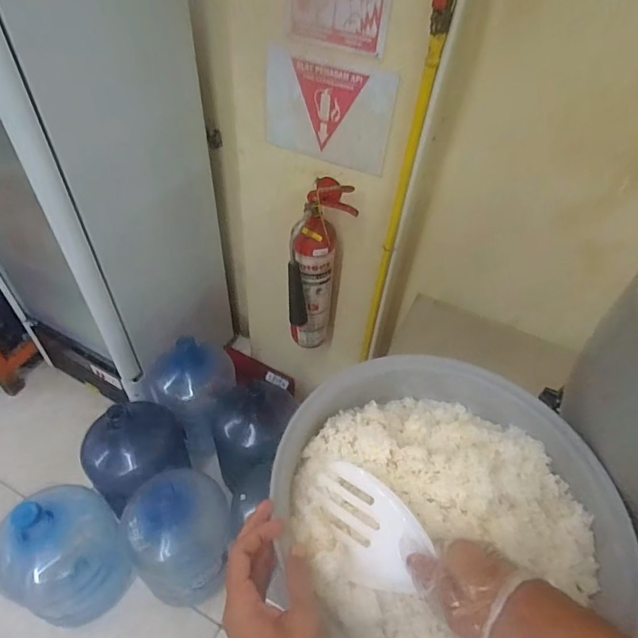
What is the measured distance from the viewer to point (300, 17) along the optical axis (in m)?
0.844

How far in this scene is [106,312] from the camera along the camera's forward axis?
1.191 metres

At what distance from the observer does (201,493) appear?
3.897 ft

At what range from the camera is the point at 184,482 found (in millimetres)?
1147

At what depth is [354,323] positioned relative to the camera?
4.537 ft

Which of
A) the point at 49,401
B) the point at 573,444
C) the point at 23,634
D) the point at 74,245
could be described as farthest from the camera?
the point at 49,401

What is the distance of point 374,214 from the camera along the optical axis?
42.54 inches

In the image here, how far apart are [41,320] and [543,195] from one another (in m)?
1.576

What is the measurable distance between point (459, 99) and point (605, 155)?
33.2cm

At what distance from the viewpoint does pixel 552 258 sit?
1157 mm

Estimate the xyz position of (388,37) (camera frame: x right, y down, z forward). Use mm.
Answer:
(127, -514, 806)

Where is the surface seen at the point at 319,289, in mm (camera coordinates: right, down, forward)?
(0, -76, 1153)

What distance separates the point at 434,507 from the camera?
45.0 cm

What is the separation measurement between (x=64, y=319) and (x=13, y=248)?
246 millimetres

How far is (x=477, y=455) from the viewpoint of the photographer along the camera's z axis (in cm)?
46.3

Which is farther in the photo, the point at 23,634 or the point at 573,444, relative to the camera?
the point at 23,634

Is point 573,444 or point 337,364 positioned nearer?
point 573,444

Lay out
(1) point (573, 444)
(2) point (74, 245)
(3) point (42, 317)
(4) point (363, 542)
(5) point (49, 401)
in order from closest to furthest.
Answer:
(4) point (363, 542), (1) point (573, 444), (2) point (74, 245), (3) point (42, 317), (5) point (49, 401)

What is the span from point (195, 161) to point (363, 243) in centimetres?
56.0

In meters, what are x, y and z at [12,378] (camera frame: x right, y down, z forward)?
(-1.148, 0.224, 1.646)

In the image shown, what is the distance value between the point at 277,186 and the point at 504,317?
0.753 m

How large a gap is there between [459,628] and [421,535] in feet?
0.256

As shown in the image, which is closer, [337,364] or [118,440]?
[118,440]
